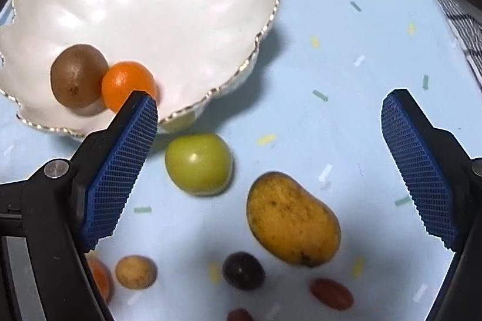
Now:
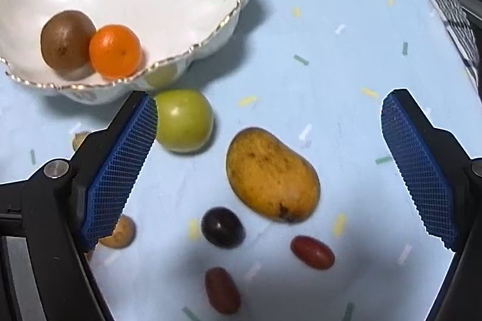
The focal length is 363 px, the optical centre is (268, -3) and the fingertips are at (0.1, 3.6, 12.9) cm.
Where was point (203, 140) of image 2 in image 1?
[222, 184]
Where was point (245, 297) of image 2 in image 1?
out of view
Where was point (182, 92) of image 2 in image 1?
[200, 138]
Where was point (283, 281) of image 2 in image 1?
out of view
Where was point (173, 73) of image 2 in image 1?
[191, 119]
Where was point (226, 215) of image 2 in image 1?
[247, 260]
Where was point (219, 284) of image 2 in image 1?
out of view
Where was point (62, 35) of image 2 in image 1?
[72, 74]
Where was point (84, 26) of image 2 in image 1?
[95, 62]
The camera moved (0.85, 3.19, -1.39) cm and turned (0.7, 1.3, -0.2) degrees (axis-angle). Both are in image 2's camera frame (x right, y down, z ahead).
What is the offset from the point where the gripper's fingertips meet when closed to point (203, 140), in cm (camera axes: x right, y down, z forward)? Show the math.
In image 1: (222, 184)
Lens distortion: too large to triangulate
Depth by eye: about 23.6 cm
Right of the camera: about -4.5 cm
Down from the camera: about 9.9 cm
Offset = (right, down, depth) - fingertips = (-4.5, 9.9, 23.6) - (0.1, 3.6, 12.9) = (-4.6, 6.3, 10.7) cm
Would the fingertips close on that exact spot? no
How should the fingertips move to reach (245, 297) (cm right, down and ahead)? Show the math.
In image 1: out of view, so can't triangulate
Depth by eye: about 16.5 cm
Right of the camera: about -1.4 cm
Down from the camera: about 18.3 cm
Offset = (right, down, depth) - fingertips = (-1.4, 18.3, 16.5) - (0.1, 3.6, 12.9) = (-1.5, 14.7, 3.6) cm
Would the fingertips close on that exact spot? no
